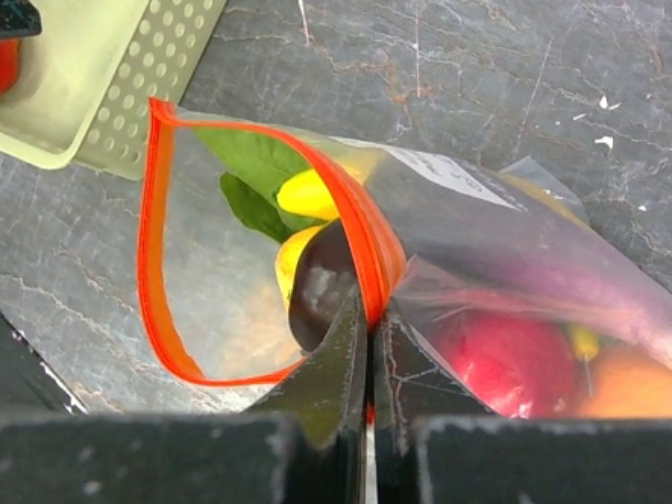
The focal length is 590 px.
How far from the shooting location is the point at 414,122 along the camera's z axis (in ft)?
1.26

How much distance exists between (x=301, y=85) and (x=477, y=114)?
0.403ft

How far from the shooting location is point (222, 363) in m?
0.40

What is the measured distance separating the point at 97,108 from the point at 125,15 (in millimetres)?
142

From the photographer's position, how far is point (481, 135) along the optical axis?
370 millimetres

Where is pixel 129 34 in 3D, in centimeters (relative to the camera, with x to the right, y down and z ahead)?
(-12.1, -12.8, 35.3)

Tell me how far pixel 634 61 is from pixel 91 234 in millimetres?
385

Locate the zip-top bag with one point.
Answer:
[501, 236]

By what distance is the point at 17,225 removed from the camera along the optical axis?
0.46 metres

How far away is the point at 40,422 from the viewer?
0.119 feet

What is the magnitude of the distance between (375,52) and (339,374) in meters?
0.34

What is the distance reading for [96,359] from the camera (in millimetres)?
421

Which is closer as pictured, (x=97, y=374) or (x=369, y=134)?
(x=369, y=134)

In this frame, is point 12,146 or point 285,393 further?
point 12,146

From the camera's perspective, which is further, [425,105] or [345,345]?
[425,105]

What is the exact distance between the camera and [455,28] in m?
0.39

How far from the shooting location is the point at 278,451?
0.118 ft

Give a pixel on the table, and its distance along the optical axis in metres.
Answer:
(577, 23), 0.364 metres

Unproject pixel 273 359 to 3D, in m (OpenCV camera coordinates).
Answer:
(-0.039, 0.068, 0.386)
